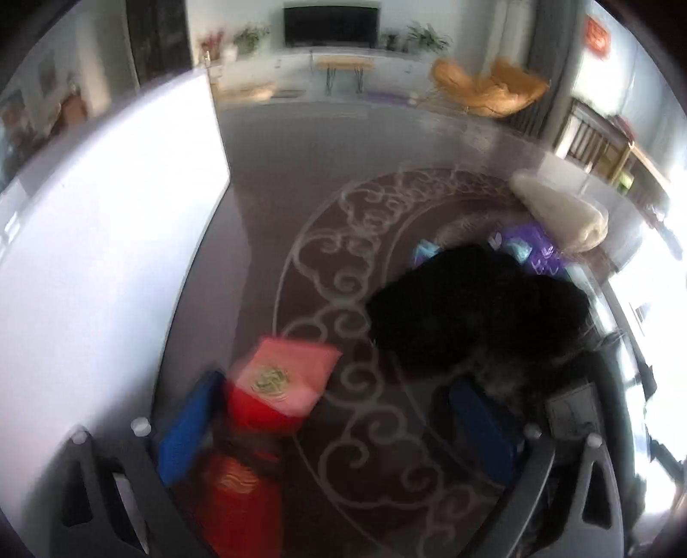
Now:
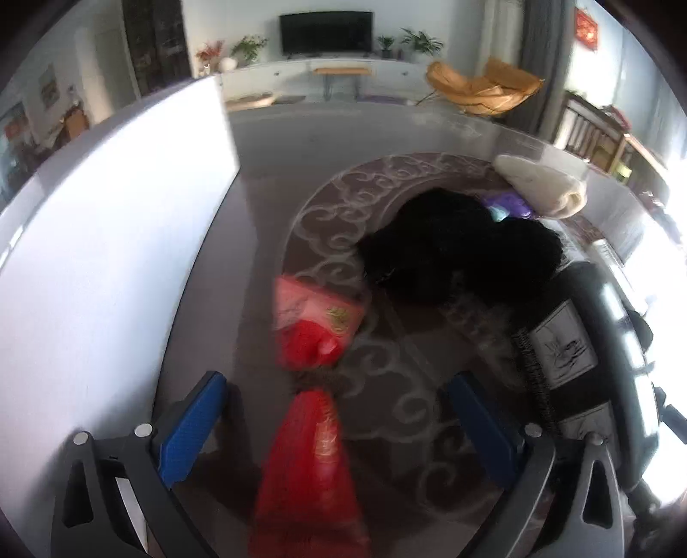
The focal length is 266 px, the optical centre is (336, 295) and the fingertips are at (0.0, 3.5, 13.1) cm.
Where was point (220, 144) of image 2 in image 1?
[211, 149]
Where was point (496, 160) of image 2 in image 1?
[512, 180]
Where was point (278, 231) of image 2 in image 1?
[275, 262]
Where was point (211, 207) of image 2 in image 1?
[202, 224]
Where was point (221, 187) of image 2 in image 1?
[212, 201]
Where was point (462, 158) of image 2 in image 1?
[477, 176]
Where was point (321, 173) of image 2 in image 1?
[323, 188]
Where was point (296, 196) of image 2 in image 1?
[296, 216]
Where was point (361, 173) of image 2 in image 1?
[369, 191]
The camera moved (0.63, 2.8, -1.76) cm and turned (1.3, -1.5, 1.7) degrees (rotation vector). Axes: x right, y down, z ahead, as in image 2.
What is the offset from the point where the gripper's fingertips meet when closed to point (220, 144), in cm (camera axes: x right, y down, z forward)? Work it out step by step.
Same point in image 1: (211, 149)
Lens distortion: too large to triangulate
Depth by eye ≈ 17.0 cm
Right of the camera ≈ -9.2 cm
Down from the camera ≈ -12.0 cm
Offset = (right, down, depth) - fingertips = (-9.2, -12.0, 17.0) - (0.0, 3.5, 13.1) = (-9.2, -15.5, 3.9) cm
Would closing now pinch that exact spot? no
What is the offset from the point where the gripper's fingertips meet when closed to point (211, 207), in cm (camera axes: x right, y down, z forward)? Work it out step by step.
Same point in image 1: (202, 224)
Lens distortion: too large to triangulate
Depth by eye ≈ 17.6 cm
Right of the camera ≈ -9.4 cm
Down from the camera ≈ -6.6 cm
Offset = (right, down, depth) - fingertips = (-9.4, -6.6, 17.6) - (0.0, 3.5, 13.1) = (-9.4, -10.1, 4.5) cm
Would closing now pinch that exact spot? no
